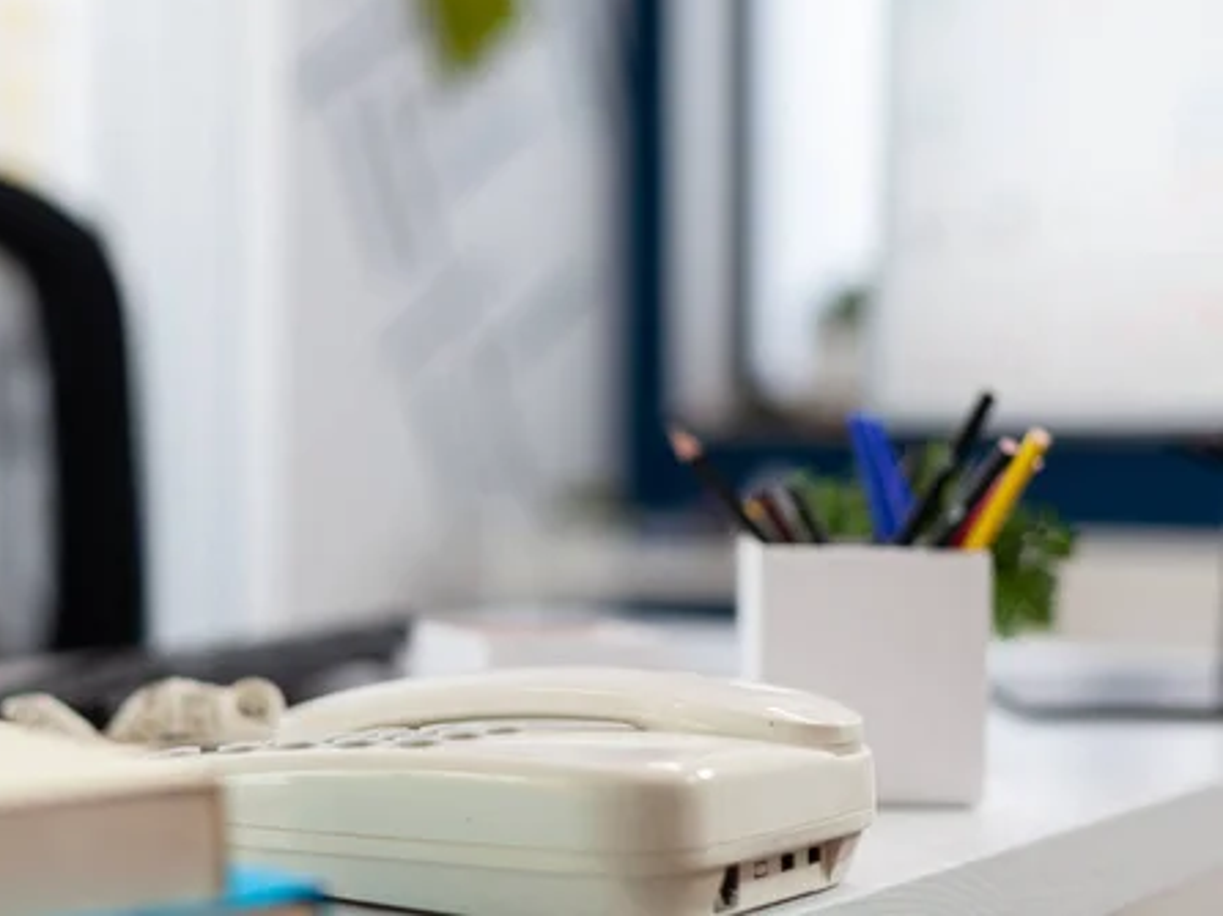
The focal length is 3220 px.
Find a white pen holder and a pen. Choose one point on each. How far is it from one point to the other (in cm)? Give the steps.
White pen holder: at (881, 651), depth ≈ 114.3 cm
Pen: at (947, 470), depth ≈ 116.1 cm
Difference in the image plane ≈ 6.9 cm
Depth difference = 116.1 - 114.3 = 1.8 cm
Distance = √(difference in the image plane² + depth difference²) = √(6.9² + 1.8²) = 7.1 cm
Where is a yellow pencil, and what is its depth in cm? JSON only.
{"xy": [1007, 492], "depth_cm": 116.1}
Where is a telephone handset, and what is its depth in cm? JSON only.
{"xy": [588, 703], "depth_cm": 100.6}
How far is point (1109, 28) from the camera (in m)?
1.686
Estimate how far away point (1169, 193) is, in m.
1.646
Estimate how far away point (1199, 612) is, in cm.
174.3
